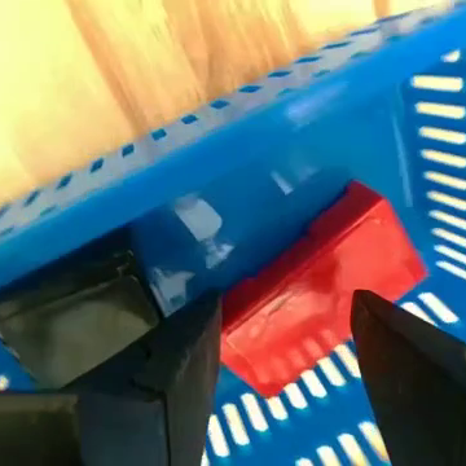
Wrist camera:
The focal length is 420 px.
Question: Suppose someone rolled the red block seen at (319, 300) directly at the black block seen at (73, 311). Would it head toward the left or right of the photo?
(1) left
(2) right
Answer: (1) left

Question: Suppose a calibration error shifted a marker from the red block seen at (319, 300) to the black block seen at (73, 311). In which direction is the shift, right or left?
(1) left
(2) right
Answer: (1) left

